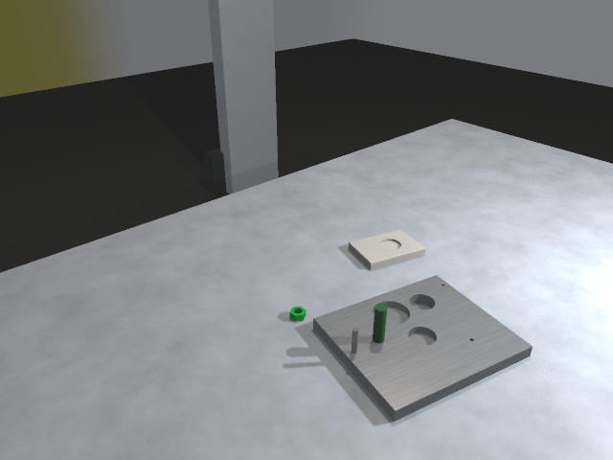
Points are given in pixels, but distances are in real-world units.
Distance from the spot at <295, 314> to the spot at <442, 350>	7.6 inches
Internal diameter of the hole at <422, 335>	1.4 inches
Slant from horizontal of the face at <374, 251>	0 degrees
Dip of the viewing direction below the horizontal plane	29 degrees
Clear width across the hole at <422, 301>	1.3 inches
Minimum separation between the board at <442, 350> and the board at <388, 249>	2.8 inches
